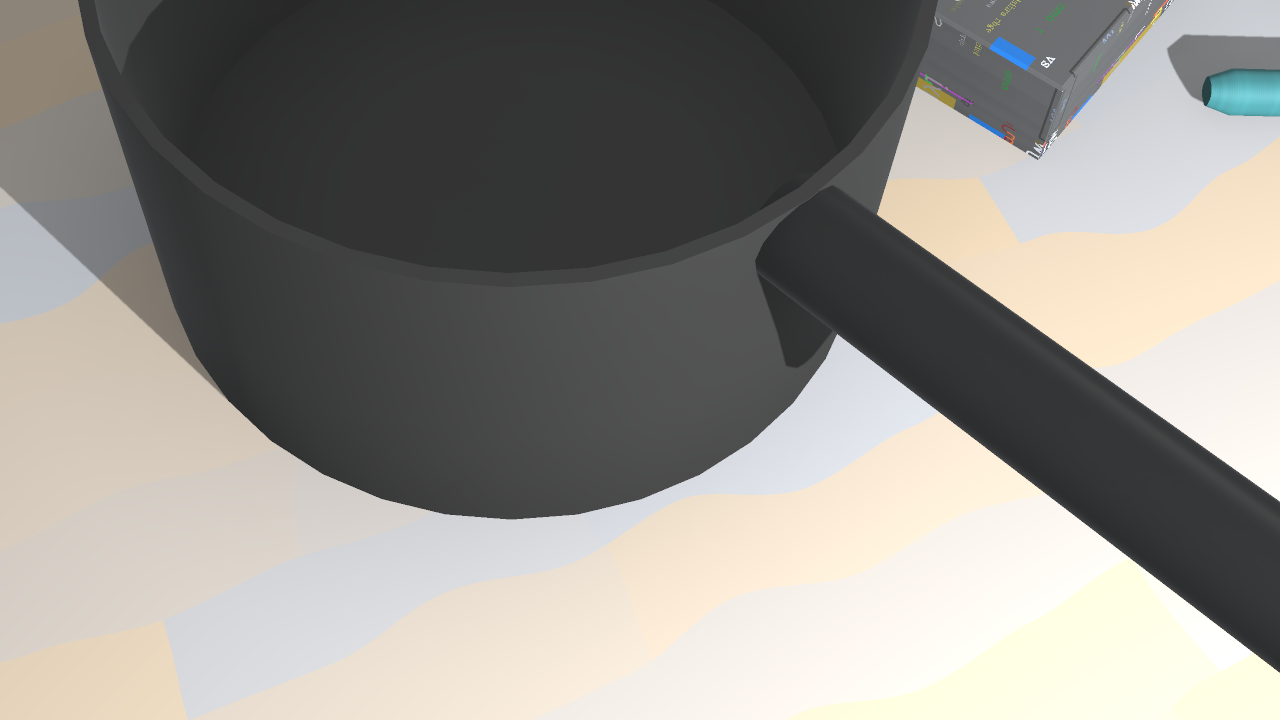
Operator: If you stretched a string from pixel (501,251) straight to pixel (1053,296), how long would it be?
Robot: around 130 mm
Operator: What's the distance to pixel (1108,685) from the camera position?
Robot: around 420 mm
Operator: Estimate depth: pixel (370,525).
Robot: around 431 mm
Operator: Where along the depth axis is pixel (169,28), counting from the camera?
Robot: around 450 mm
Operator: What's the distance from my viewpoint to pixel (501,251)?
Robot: around 465 mm
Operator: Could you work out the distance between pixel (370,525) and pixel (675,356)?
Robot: around 87 mm
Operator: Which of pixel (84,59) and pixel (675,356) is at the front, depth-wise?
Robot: pixel (675,356)
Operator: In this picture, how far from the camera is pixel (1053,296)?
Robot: around 471 mm
